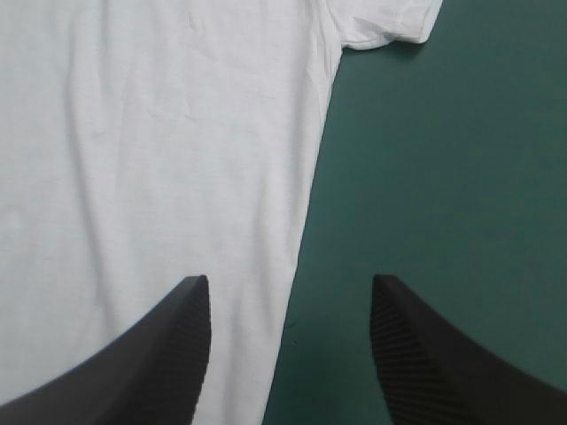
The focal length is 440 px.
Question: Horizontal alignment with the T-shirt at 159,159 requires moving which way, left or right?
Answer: left

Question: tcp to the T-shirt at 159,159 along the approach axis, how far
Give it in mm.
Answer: 197

